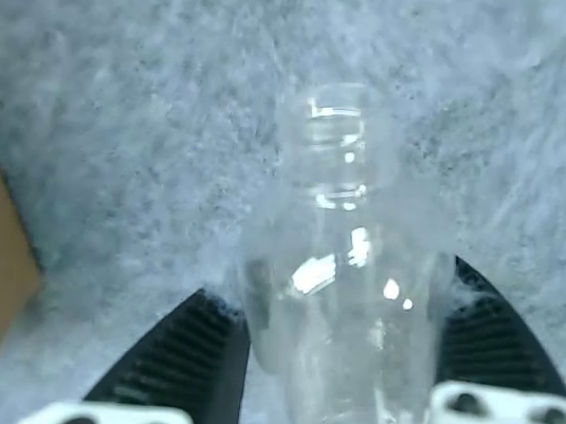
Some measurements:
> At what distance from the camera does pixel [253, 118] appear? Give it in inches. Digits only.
4.6
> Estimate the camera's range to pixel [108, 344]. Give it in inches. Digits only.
6.1
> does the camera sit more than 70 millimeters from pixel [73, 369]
yes
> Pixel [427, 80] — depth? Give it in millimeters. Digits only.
110
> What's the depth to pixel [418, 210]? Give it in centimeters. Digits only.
12.2
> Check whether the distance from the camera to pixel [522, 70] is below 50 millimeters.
no
